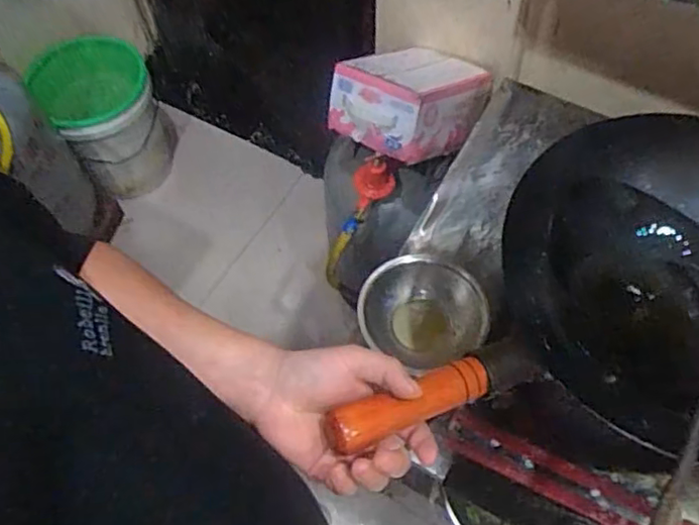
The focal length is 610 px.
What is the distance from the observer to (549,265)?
2.085 ft

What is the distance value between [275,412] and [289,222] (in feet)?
4.388

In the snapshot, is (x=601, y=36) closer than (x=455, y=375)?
No

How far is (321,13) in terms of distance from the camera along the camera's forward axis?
5.336 ft

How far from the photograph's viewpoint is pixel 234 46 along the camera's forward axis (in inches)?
69.08

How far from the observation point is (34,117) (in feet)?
4.719

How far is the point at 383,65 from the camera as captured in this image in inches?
42.74

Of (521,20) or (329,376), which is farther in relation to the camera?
(521,20)

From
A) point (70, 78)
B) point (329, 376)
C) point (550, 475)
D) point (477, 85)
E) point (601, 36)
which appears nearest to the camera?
point (329, 376)

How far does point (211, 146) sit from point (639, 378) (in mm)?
1520

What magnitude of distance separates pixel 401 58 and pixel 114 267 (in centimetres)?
81.6

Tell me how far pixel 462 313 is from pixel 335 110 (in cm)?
47.2

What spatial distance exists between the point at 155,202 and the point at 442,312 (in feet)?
4.086

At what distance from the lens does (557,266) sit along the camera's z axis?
0.634 m

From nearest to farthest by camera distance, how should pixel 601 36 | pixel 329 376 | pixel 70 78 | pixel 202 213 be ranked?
pixel 329 376 < pixel 601 36 < pixel 70 78 < pixel 202 213

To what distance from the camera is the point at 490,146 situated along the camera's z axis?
3.012 ft

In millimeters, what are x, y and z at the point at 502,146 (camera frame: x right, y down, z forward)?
(228, -172, 913)

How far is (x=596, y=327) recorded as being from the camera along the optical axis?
610 mm

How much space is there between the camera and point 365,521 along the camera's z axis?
141.6 centimetres

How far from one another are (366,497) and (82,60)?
4.296 ft

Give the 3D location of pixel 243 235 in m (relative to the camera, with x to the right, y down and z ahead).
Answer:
(-0.305, -0.077, 1.765)

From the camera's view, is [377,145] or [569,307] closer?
[569,307]

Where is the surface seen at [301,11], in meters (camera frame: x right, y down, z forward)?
(-0.129, -0.670, 1.642)
